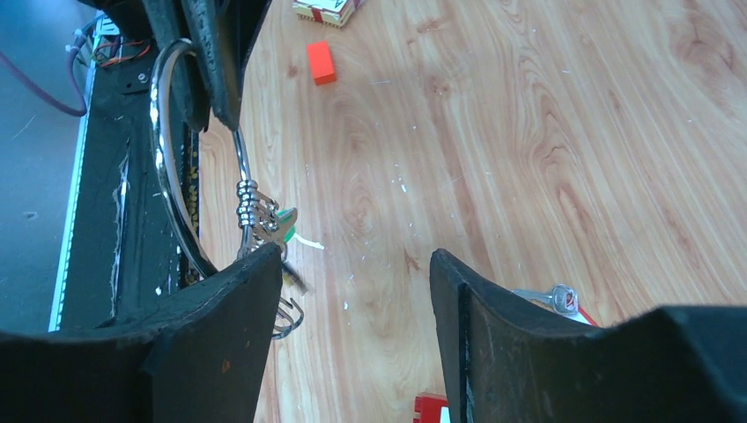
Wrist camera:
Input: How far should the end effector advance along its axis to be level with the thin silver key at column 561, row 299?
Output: about 65 millimeters
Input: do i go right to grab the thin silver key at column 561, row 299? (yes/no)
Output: yes
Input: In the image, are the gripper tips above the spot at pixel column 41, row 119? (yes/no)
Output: no
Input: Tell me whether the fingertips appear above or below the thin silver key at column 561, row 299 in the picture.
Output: above
